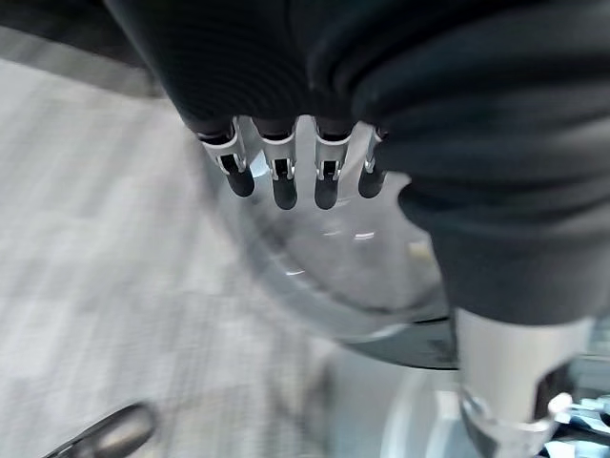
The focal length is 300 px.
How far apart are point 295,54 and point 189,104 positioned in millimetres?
37

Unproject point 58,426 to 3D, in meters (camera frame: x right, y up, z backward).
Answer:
(-0.371, -0.264, -0.433)

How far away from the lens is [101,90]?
806 mm

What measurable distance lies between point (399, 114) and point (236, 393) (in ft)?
1.93

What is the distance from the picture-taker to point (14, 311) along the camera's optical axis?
0.48m

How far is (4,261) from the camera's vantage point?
50.6 cm

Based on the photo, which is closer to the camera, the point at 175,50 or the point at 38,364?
the point at 175,50

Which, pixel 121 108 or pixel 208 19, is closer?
pixel 208 19

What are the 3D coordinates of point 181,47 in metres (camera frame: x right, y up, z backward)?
(-0.029, 0.045, -0.067)

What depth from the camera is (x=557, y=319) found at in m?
0.07

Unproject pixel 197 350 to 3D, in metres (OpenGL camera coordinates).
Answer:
(-0.211, -0.193, -0.552)

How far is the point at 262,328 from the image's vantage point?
0.62 meters

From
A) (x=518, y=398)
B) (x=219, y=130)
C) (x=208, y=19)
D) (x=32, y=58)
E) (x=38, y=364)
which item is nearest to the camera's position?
(x=208, y=19)

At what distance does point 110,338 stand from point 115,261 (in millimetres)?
146

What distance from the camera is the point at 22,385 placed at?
438mm

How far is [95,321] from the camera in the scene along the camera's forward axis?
0.51 m

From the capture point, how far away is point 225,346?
57.6cm

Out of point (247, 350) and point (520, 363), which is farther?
point (247, 350)

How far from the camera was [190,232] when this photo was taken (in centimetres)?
67.1

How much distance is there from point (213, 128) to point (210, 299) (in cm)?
55.2

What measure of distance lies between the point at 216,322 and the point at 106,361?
7.24 inches

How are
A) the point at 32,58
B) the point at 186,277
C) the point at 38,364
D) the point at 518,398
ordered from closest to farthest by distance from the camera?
the point at 518,398, the point at 38,364, the point at 186,277, the point at 32,58

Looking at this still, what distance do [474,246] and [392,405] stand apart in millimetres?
494
